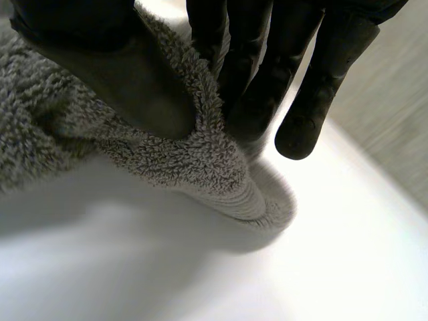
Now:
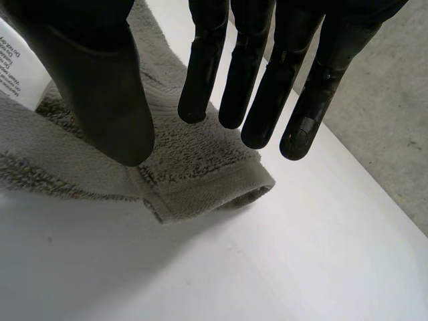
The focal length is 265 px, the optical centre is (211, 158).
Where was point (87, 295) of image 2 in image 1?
out of view
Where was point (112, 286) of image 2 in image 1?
out of view
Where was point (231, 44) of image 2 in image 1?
[338, 154]
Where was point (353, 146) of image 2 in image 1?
out of view
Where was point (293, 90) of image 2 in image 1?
[410, 201]
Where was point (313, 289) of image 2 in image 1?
out of view
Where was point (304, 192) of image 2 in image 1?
out of view
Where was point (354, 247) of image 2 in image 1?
out of view
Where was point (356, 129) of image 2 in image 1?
out of view
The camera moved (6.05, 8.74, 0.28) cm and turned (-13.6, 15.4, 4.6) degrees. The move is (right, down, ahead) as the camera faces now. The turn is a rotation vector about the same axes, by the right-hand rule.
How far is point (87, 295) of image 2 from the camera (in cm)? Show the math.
Match in image 1: out of view, so can't triangulate
Depth by eye ≈ 11.0 cm
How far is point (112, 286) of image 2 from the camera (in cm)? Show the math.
Match in image 1: out of view, so can't triangulate
Depth by eye ≈ 11.9 cm
